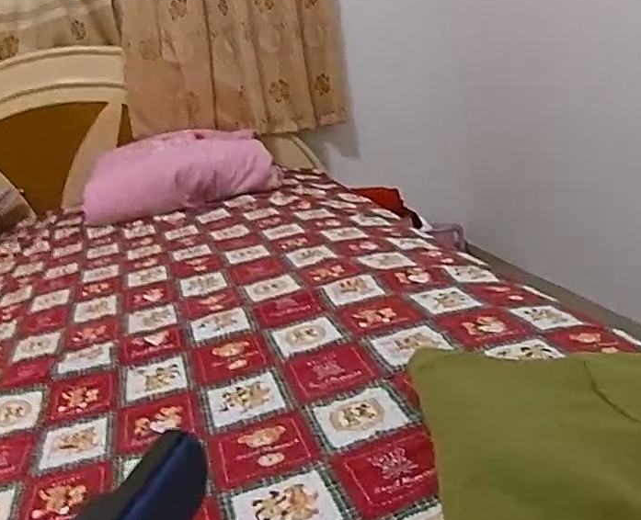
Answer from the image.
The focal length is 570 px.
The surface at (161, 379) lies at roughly 23.8 inches from the camera.
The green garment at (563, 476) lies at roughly 11.0 inches from the camera.
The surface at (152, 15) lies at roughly 67.0 inches from the camera.
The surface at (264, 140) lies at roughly 75.6 inches from the camera.
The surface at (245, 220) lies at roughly 48.7 inches from the camera.
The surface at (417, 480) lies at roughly 15.2 inches from the camera.
